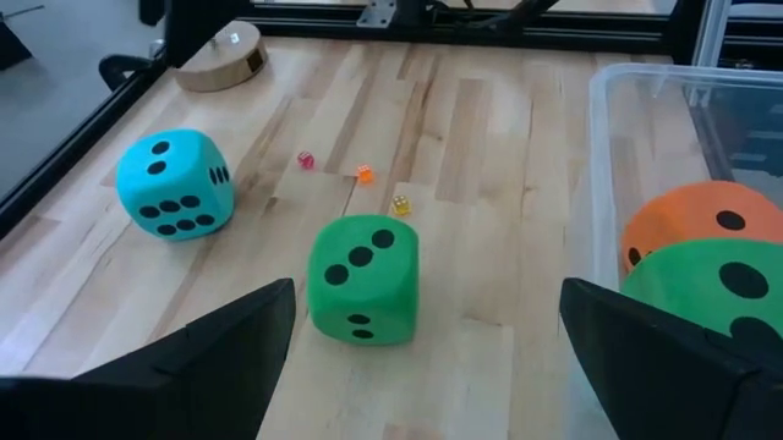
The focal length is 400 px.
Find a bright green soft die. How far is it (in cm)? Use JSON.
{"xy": [362, 267], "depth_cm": 27.8}
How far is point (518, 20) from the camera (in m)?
0.545
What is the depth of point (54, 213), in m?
0.442
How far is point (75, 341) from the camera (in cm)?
34.6
